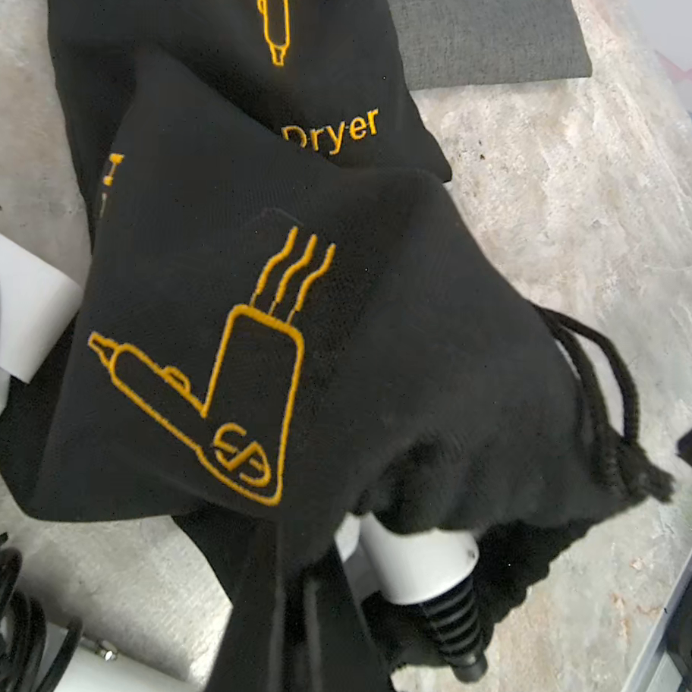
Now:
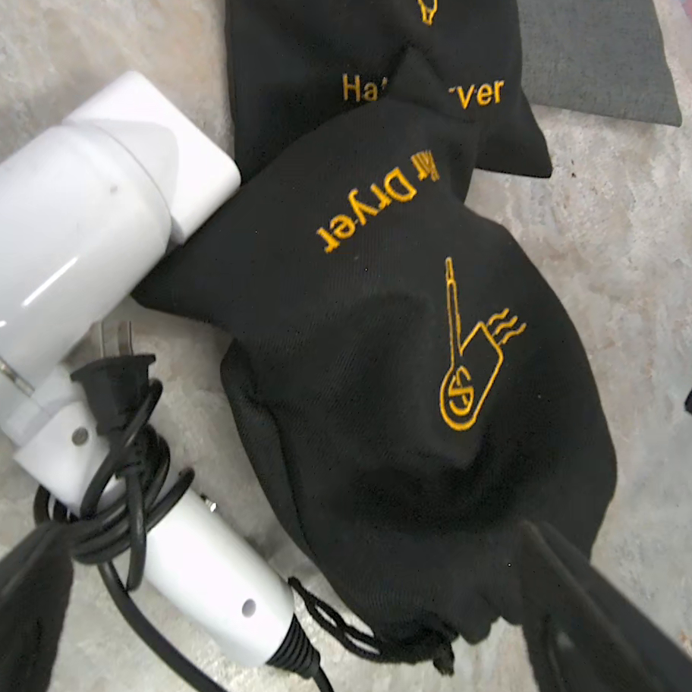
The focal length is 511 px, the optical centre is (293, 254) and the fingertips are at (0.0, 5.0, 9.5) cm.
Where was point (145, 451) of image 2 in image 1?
[7, 653]
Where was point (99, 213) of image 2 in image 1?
out of view
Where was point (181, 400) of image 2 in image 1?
[68, 530]
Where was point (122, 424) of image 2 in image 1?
out of view
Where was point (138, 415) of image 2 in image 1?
out of view
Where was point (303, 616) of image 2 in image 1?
out of view
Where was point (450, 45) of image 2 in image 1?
[311, 81]
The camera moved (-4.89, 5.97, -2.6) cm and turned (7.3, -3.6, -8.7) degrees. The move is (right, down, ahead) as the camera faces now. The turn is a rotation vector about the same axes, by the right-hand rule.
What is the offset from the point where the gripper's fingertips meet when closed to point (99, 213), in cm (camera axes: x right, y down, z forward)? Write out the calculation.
Same point in image 1: out of view, so can't triangulate
Estimated depth ≈ 18.0 cm
Right of the camera = (x - centre x) · depth / focal length = (99 - 293) · 18.0 / 511 = -6.8 cm
Down from the camera = (y - centre y) · depth / focal length = (213 - 254) · 18.0 / 511 = -1.4 cm
From the fingertips = (right, down, depth) - fingertips = (-6.8, -1.4, 18.0) - (0.0, 5.0, 9.5) = (-6.8, -6.4, 8.5) cm
Between the fingers? no
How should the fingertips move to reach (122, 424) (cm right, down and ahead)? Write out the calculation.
Same point in image 1: out of view, so can't triangulate
Estimated depth ≈ 17.6 cm
Right of the camera ≈ -5.9 cm
Down from the camera ≈ 5.5 cm
From the fingertips = (right, down, depth) - fingertips = (-5.9, 5.5, 17.6) - (0.0, 5.0, 9.5) = (-5.9, 0.5, 8.1) cm
Between the fingers? no
